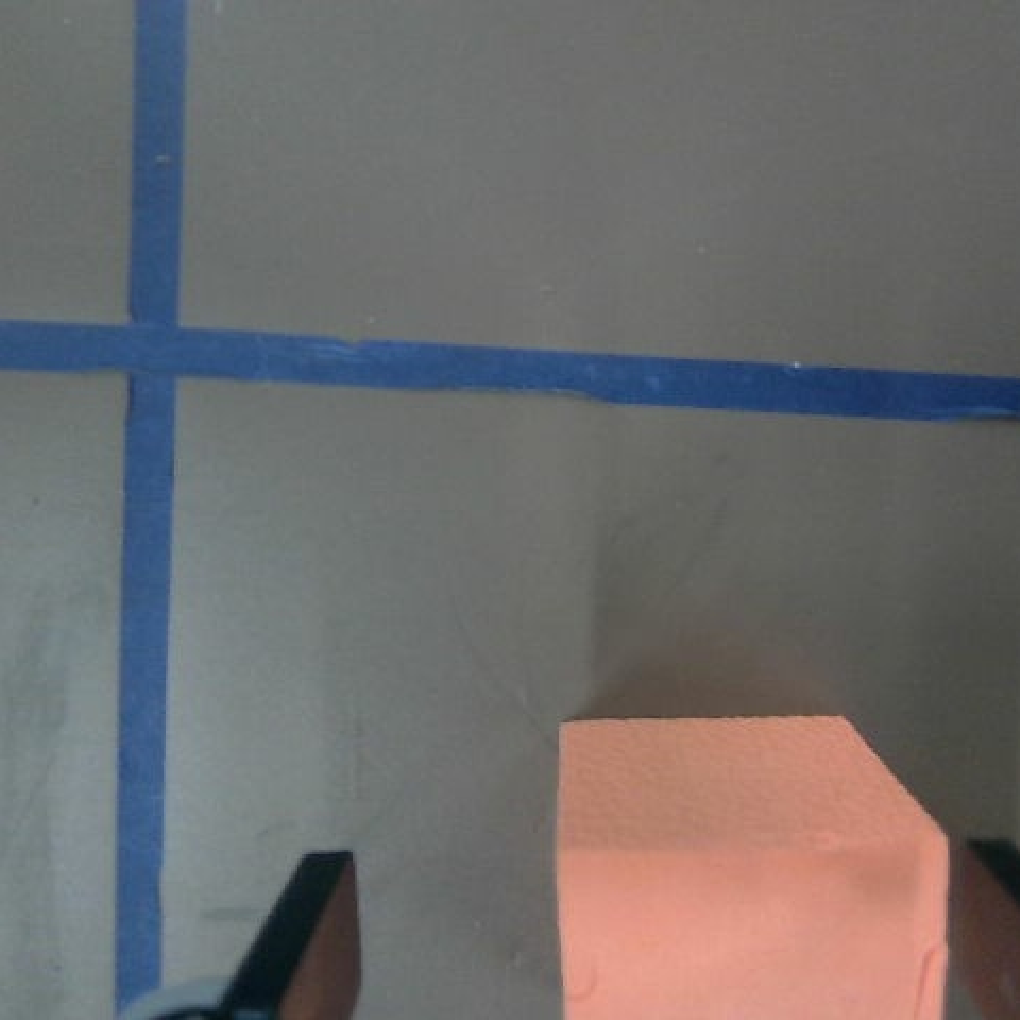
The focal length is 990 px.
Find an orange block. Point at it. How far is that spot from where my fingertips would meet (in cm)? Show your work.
Where the fingertips would meet: pixel (651, 868), depth ≈ 16.0 cm
Orange block: pixel (755, 872), depth ≈ 14.8 cm
Ahead = object depth - fingertip depth = 14.8 - 16.0 = -1.2 cm
Right of the fingertips ≈ 1.5 cm
Down from the fingertips ≈ -0.4 cm
Distance = √(ahead² + right² + down²) = √((-1.2)² + 1.5² + (-0.4)²) = 2.0 cm
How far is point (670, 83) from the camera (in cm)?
19.3
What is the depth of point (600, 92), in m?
0.19
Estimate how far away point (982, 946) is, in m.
0.14
